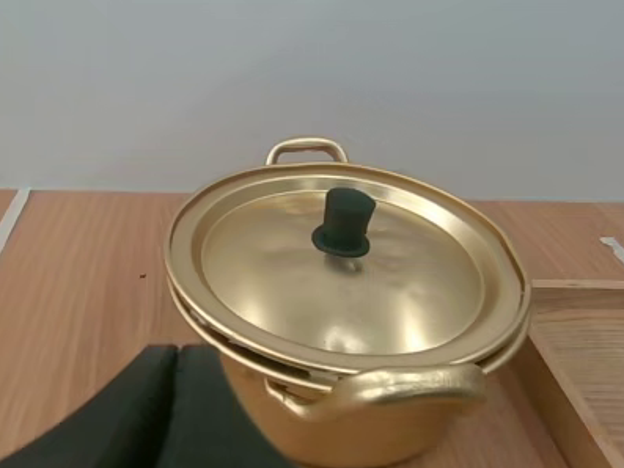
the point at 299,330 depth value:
0.248 metres
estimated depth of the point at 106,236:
0.422 metres
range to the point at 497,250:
0.309 metres
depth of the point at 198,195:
0.320 metres
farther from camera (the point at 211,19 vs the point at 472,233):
the point at 211,19
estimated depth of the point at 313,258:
0.283 metres
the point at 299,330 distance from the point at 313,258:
0.045 metres
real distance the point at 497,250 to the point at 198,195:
0.153 metres
